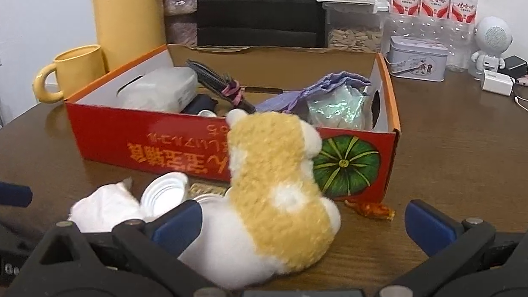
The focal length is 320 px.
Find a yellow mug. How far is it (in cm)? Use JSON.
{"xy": [76, 67], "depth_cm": 42.2}
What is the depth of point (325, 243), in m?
0.176
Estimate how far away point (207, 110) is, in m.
0.355
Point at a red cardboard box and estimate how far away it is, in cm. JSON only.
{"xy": [354, 163], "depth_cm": 24.3}
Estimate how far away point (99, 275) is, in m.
0.053
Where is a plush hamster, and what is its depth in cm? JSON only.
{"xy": [273, 223], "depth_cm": 16.6}
